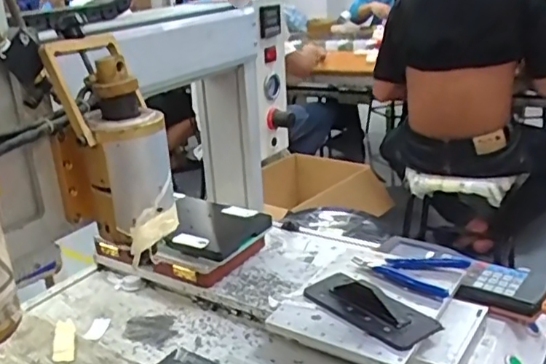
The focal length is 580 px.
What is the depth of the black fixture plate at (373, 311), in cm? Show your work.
Edge pixels: (317, 281), (423, 339)
Physical size ≈ 12.8 cm
Size in pixels = √((423 - 317)² + (339 - 281)²) = 121 px
Distance from the camera = focal length × physical size / size in pixels = 580 × 12.8 / 121 = 61.4 cm
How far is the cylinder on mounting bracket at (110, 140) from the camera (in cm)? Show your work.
Edge pixels: (94, 34), (123, 244)
Physical size ≈ 18.6 cm
Size in pixels = √((123 - 94)² + (244 - 34)²) = 212 px
Distance from the camera = focal length × physical size / size in pixels = 580 × 18.6 / 212 = 50.9 cm
